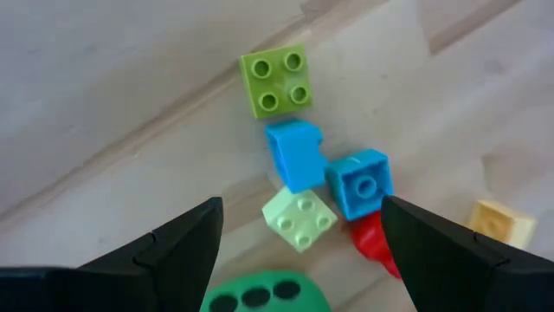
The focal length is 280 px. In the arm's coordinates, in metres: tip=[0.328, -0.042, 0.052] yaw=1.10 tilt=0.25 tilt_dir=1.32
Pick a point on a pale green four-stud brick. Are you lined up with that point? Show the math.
Pale green four-stud brick: pixel (299, 217)
Where the gripper would land: (282, 175)
Offset right in the image ≈ 0.012 m
Offset up in the image ≈ -0.031 m
Image right, in the arm's axes = (cos(yaw), sin(yaw)) = (cos(1.10), sin(1.10)) = (0.454, 0.891)
Image up, in the arm's axes = (-sin(yaw), cos(yaw)) = (-0.891, 0.454)
Move = offset right · image right + offset up · image up = 0.012 · (0.454, 0.891) + (-0.031) · (-0.891, 0.454) = (0.033, -0.003) m
Goal = tip + move = (0.328, -0.042) + (0.033, -0.003) = (0.361, -0.045) m
Distance to move = √(0.033² + (-0.003)²) = 0.033 m
Lined up (within 0.02 m)? 0.033 ≥ 0.02, so no
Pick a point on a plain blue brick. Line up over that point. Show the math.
Plain blue brick: pixel (293, 153)
Where the gripper would land: (282, 175)
Offset right in the image ≈ 0.005 m
Offset up in the image ≈ 0.012 m
Image right, in the arm's axes = (cos(yaw), sin(yaw)) = (cos(1.10), sin(1.10)) = (0.454, 0.891)
Image up, in the arm's axes = (-sin(yaw), cos(yaw)) = (-0.891, 0.454)
Move = offset right · image right + offset up · image up = 0.005 · (0.454, 0.891) + 0.012 · (-0.891, 0.454) = (-0.008, 0.010) m
Goal = tip + move = (0.328, -0.042) + (-0.008, 0.010) = (0.320, -0.032) m
Distance to move = √((-0.008)² + 0.010²) = 0.013 m
Lined up to begin with (within 0.02 m)? 0.013 < 0.02, so yes
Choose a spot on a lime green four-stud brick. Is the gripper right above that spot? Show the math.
Lime green four-stud brick: pixel (275, 80)
Where the gripper would land: (282, 175)
Offset right in the image ≈ -0.001 m
Offset up in the image ≈ 0.047 m
Image right, in the arm's axes = (cos(yaw), sin(yaw)) = (cos(1.10), sin(1.10)) = (0.454, 0.891)
Image up, in the arm's axes = (-sin(yaw), cos(yaw)) = (-0.891, 0.454)
Move = offset right · image right + offset up · image up = -0.001 · (0.454, 0.891) + 0.047 · (-0.891, 0.454) = (-0.042, 0.020) m
Goal = tip + move = (0.328, -0.042) + (-0.042, 0.020) = (0.286, -0.022) m
Distance to move = √((-0.042)² + 0.020²) = 0.047 m
Lined up (within 0.02 m)? 0.047 ≥ 0.02, so no
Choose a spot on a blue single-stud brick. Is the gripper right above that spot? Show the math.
Blue single-stud brick: pixel (361, 183)
Where the gripper would land: (282, 175)
Offset right in the image ≈ 0.052 m
Offset up in the image ≈ -0.015 m
Image right, in the arm's axes = (cos(yaw), sin(yaw)) = (cos(1.10), sin(1.10)) = (0.454, 0.891)
Image up, in the arm's axes = (-sin(yaw), cos(yaw)) = (-0.891, 0.454)
Move = offset right · image right + offset up · image up = 0.052 · (0.454, 0.891) + (-0.015) · (-0.891, 0.454) = (0.037, 0.040) m
Goal = tip + move = (0.328, -0.042) + (0.037, 0.040) = (0.365, -0.002) m
Distance to move = √(0.037² + 0.040²) = 0.054 m
Lined up (within 0.02 m)? 0.054 ≥ 0.02, so no
